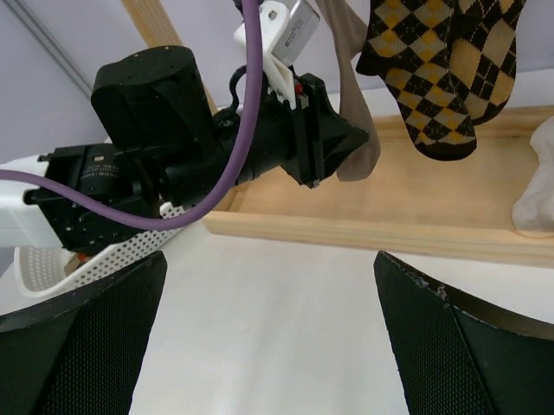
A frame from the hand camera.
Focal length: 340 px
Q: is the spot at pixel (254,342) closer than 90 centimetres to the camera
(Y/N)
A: Y
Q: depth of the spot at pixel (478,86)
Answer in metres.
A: It's 0.365 metres away.
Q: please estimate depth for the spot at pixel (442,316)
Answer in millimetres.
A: Approximately 89 millimetres.
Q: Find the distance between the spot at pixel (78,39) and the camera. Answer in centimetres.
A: Somewhere near 85.8 centimetres.
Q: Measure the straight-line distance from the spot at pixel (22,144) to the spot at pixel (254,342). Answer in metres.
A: Somewhere around 0.790 metres.
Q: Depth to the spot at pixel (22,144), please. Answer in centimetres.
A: The depth is 83.3 centimetres.
